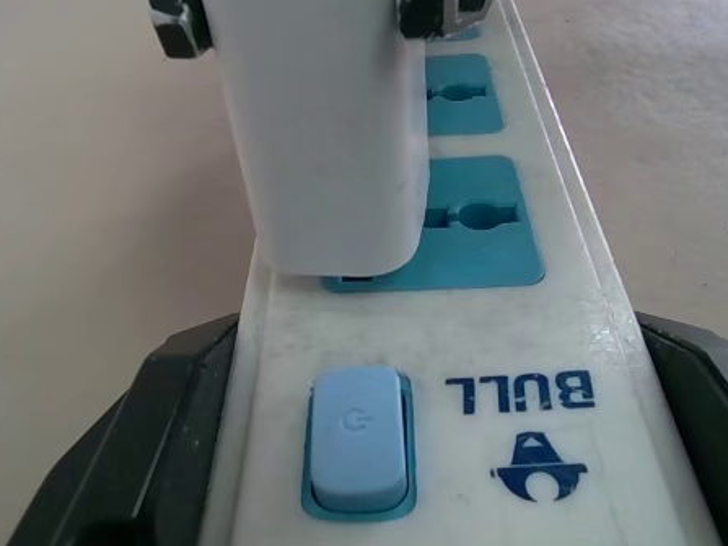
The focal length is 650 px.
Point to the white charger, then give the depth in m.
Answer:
(316, 72), 0.067 m

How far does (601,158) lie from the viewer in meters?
0.165

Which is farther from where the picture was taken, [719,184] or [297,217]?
[719,184]

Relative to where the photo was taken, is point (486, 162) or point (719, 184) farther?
point (719, 184)

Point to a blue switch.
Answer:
[360, 437]

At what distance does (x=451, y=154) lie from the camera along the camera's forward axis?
0.380 feet

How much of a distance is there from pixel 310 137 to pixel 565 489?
48 millimetres

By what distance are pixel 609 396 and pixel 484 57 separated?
0.090m

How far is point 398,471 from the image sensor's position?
70 mm

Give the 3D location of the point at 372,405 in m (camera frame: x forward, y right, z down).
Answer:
(0.077, 0.001, 0.016)

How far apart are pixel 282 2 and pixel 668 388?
65 millimetres

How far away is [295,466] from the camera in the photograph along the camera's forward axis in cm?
7.4

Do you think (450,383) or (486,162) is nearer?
(450,383)

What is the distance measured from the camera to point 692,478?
0.233 ft

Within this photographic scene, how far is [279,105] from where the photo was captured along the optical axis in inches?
2.74

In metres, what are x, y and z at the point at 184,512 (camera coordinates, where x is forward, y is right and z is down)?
(0.066, -0.019, 0.025)

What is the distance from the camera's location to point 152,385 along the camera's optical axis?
0.075 metres

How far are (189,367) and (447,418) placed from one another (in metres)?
0.032

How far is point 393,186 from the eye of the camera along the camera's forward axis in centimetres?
8.5
